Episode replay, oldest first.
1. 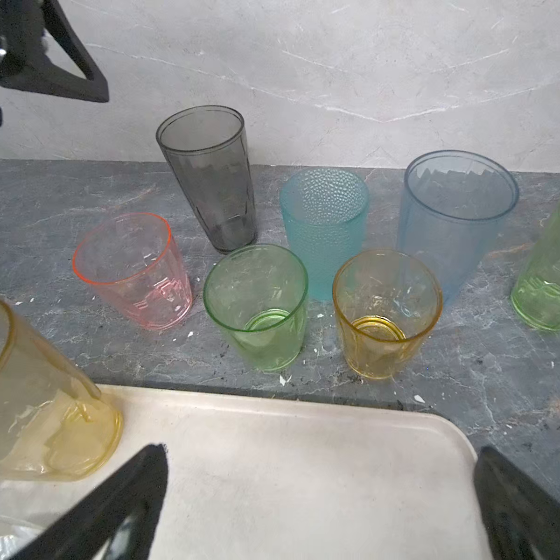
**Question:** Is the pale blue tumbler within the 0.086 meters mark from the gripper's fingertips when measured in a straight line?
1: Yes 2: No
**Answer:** 2

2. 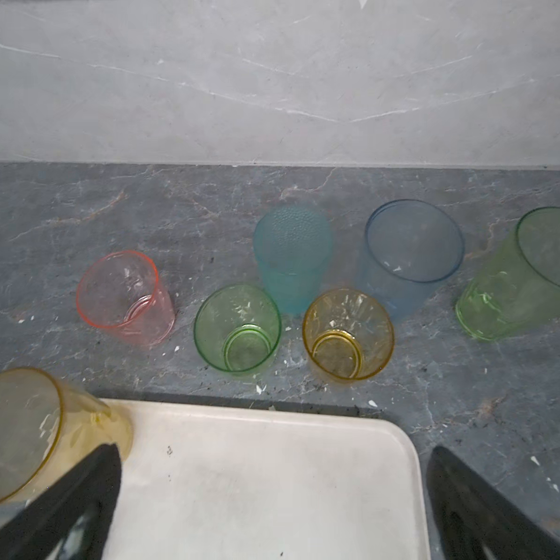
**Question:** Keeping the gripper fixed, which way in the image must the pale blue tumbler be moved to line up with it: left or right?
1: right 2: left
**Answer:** 2

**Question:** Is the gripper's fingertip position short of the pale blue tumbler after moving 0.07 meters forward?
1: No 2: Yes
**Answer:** 2

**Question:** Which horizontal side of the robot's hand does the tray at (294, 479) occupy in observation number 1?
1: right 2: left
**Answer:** 2

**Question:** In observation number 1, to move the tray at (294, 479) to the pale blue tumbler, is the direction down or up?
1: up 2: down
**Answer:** 1

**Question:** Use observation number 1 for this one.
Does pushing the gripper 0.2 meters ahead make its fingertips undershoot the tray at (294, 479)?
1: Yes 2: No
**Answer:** 2

